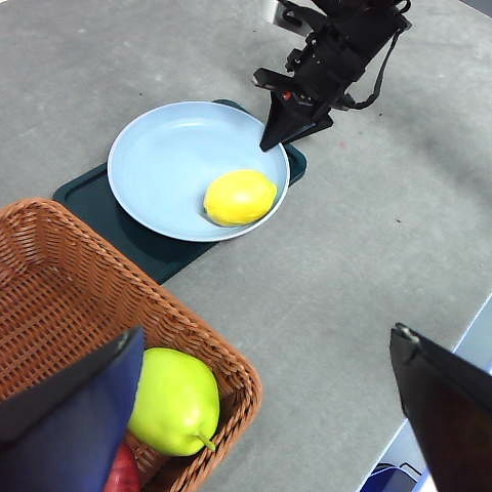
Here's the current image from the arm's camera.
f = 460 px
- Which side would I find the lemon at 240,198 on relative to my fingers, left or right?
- The side of the gripper that the lemon at 240,198 is on is the left.
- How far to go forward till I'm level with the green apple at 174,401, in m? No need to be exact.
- The fingertips would come level with the green apple at 174,401 after a forward move of 0.16 meters.
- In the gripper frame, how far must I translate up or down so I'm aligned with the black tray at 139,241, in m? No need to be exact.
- The gripper's vertical error to the black tray at 139,241, expressed in its own frame, is 0.10 meters down.
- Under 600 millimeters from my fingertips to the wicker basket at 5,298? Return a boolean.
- true
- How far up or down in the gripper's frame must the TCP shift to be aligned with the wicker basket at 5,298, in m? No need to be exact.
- In the end effector's frame, the vertical correction needed to align with the wicker basket at 5,298 is 0.13 meters down.
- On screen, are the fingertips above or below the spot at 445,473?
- In the photo, the fingertips are above the spot at 445,473.
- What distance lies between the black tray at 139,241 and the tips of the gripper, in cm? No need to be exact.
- Distance from the claw tips to the black tray at 139,241 is estimated at 39 centimeters.
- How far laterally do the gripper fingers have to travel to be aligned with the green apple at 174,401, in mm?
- Seen from the wrist camera, the green apple at 174,401 is offset from the fingertips by 67 millimeters left.
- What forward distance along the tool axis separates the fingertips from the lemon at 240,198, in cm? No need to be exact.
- For the fingertips to be even with the lemon at 240,198, the arm must advance 36 centimeters.
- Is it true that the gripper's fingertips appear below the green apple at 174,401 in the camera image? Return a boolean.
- False.
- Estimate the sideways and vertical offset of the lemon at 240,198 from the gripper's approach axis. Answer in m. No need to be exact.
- The sideways and vertical offset from the gripper's axis to the lemon at 240,198 is 0.03 meters left and 0.05 meters down.
